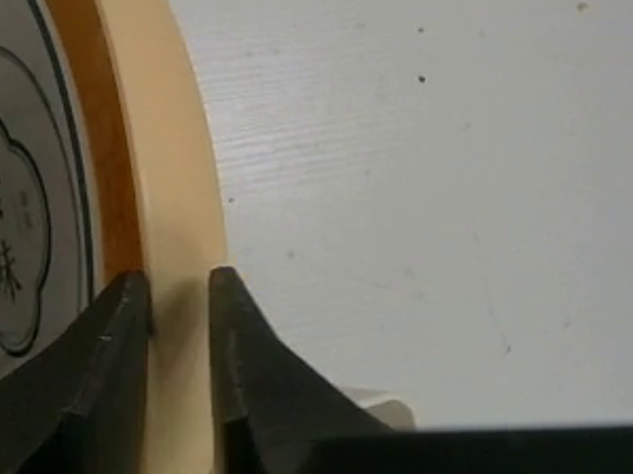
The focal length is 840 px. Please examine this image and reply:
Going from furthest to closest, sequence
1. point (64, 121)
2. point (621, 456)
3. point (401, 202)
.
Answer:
point (401, 202) → point (64, 121) → point (621, 456)

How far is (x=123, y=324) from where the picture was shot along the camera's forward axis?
0.371ft

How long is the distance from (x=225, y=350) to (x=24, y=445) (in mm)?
34

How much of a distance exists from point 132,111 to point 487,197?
30.5 centimetres

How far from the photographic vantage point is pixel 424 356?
16.44 inches

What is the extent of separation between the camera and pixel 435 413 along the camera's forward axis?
419mm

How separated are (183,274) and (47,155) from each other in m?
0.046

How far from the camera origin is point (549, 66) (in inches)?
17.80

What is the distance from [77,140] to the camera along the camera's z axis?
165mm

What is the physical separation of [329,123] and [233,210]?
2.51 inches

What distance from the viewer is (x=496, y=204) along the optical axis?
17.17 inches

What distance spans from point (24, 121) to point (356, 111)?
0.243 metres

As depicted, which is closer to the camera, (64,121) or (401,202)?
(64,121)

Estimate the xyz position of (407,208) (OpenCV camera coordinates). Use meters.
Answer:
(0.043, -0.014, 0.416)

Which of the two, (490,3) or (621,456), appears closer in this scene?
(621,456)

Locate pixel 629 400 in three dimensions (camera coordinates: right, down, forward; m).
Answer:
(0.161, 0.085, 0.466)

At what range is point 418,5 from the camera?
42.1cm

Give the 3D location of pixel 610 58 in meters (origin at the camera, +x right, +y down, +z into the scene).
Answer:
(0.157, -0.097, 0.468)

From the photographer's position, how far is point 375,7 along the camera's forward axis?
0.412 meters

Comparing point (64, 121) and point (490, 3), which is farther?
point (490, 3)

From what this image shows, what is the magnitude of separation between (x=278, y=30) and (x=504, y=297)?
175 mm

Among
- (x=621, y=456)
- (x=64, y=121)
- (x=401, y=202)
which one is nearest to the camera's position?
(x=621, y=456)

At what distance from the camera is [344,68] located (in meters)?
0.404
